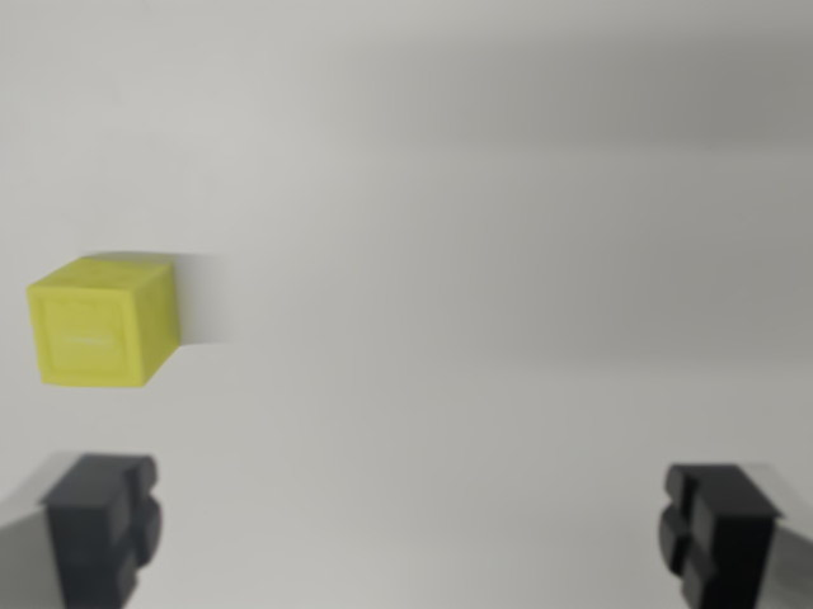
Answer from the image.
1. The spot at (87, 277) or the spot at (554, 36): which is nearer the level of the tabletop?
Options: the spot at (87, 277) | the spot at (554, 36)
the spot at (554, 36)
